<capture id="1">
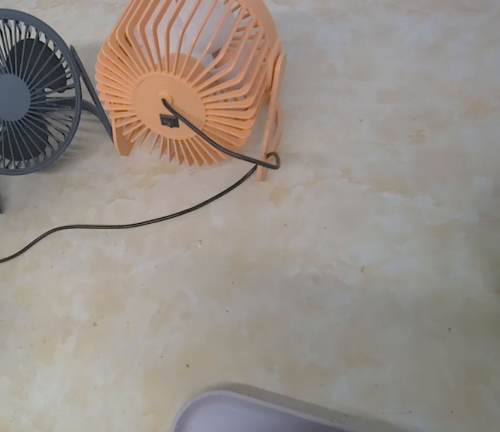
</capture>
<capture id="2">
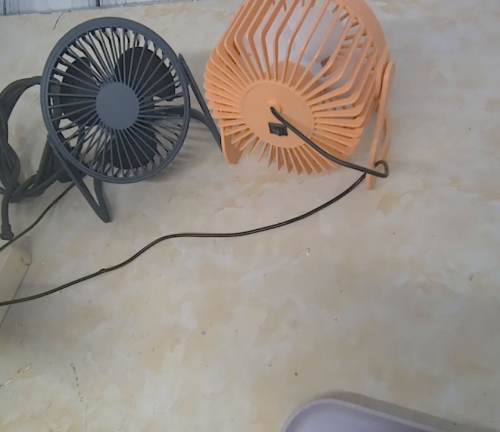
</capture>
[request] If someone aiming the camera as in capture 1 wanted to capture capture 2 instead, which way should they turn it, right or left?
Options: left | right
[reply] left
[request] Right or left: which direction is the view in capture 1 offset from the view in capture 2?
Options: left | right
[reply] right
